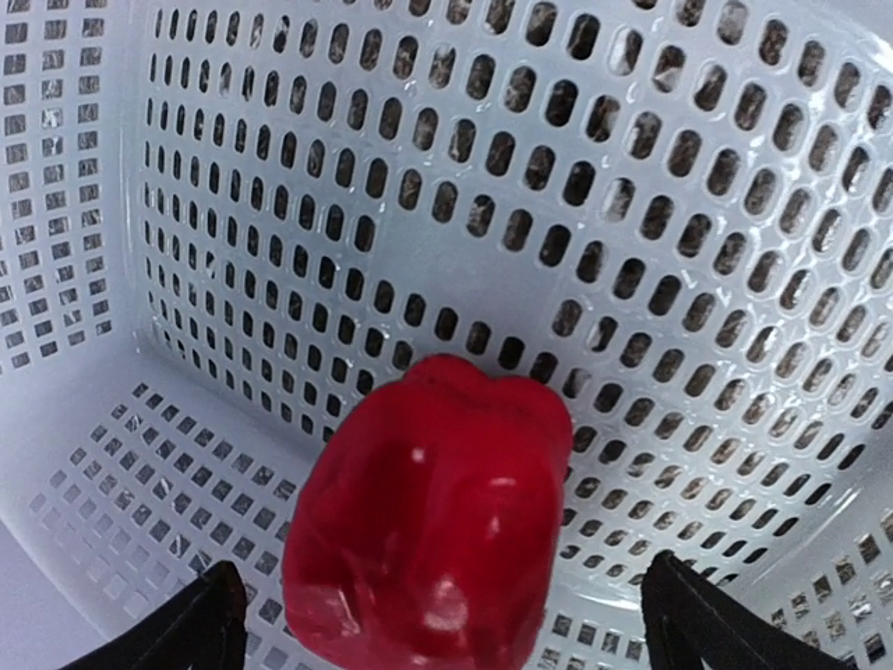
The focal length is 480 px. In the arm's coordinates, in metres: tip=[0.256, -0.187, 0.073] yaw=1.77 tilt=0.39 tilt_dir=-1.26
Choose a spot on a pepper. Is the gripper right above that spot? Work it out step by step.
Pepper: pixel (423, 536)
Spot straight below the gripper: (446, 590)
Offset right in the picture: about -0.005 m
Offset up in the picture: about 0.016 m
Picture right, in the arm's axes = (cos(yaw), sin(yaw)) = (cos(1.77), sin(1.77)) = (-0.198, 0.980)
Picture up, in the arm's axes = (-sin(yaw), cos(yaw)) = (-0.980, -0.198)
Move = offset right * picture right + offset up * picture up = -0.005 * (-0.198, 0.980) + 0.016 * (-0.980, -0.198) = (-0.015, -0.008) m
Goal = tip + move = (0.256, -0.187) + (-0.015, -0.008) = (0.241, -0.195) m
Length of the move = sqrt((-0.015)^2 + (-0.008)^2) = 0.017 m
Lined up (within 0.02 m)? 0.017 < 0.02, so yes
